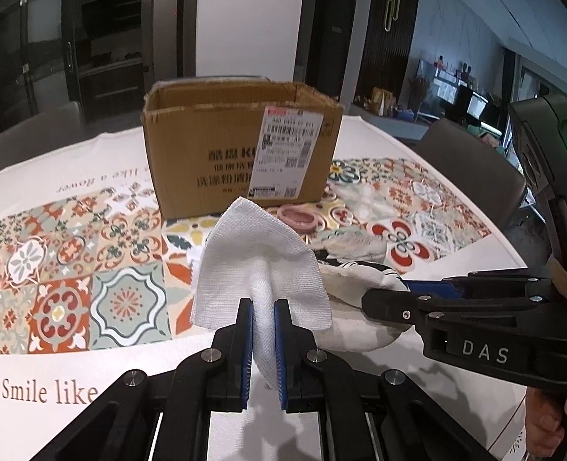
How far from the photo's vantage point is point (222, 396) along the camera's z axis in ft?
0.200

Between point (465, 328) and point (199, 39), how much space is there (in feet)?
4.892

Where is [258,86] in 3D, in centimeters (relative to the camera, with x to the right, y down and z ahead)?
(-3.4, -22.7, 35.3)

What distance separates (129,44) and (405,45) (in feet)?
10.878

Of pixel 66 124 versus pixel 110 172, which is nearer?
pixel 110 172

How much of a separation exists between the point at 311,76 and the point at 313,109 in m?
3.480

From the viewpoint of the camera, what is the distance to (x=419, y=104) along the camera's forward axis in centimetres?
233.9

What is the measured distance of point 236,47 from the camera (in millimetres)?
1116

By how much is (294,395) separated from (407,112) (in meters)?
2.937

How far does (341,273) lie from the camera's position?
0.473ft

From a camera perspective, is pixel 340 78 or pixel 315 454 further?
pixel 340 78

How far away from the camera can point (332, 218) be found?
356 millimetres

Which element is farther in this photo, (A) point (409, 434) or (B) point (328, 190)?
(B) point (328, 190)

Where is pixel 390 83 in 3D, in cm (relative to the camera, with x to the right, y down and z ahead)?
(123.4, -166.5, 236.0)

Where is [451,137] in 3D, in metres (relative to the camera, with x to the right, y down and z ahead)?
(0.484, -0.268, 0.576)

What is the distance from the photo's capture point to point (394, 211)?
1.296 ft

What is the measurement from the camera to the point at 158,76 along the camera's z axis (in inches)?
48.00

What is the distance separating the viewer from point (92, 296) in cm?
21.1

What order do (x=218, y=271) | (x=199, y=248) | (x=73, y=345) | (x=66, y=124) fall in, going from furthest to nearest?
(x=66, y=124)
(x=199, y=248)
(x=73, y=345)
(x=218, y=271)

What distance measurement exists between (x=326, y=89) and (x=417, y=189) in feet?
9.621

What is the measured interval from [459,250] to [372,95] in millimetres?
2433

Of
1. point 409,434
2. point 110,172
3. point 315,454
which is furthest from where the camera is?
point 110,172

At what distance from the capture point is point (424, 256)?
0.325 metres
